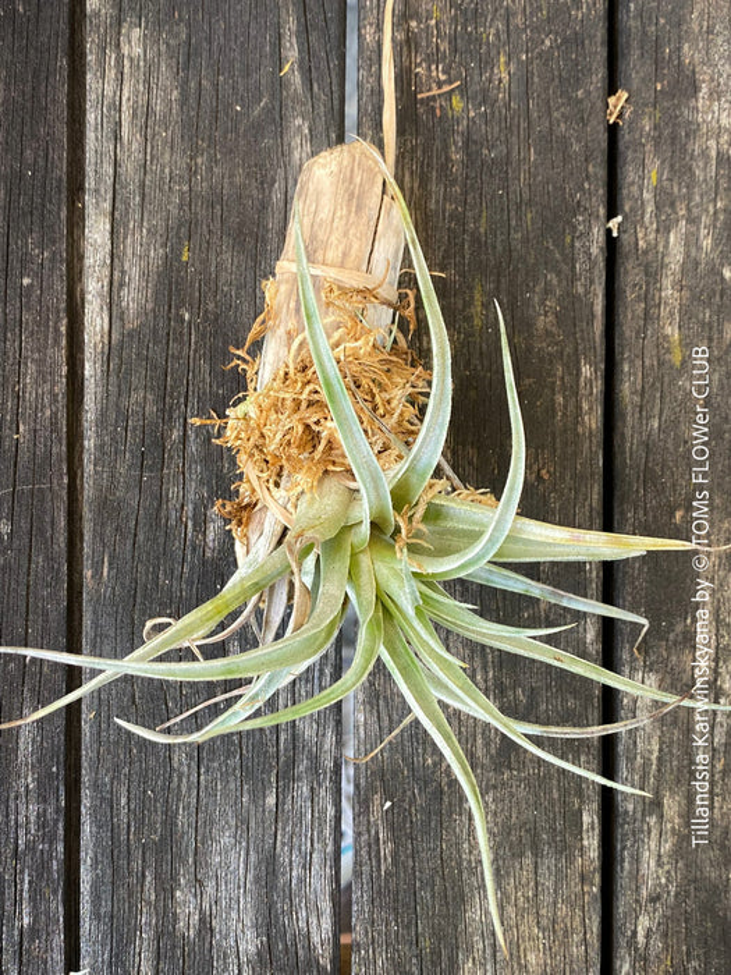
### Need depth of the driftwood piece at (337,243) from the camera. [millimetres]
Somewhere near 314mm.

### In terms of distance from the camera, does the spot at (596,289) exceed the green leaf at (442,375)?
Yes.

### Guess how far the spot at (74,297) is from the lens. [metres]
Looks like 0.380m.

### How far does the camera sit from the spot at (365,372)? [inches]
The camera is 12.2in from the spot at (365,372).

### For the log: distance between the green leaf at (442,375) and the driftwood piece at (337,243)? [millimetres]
~77mm

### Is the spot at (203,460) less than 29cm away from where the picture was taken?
No.

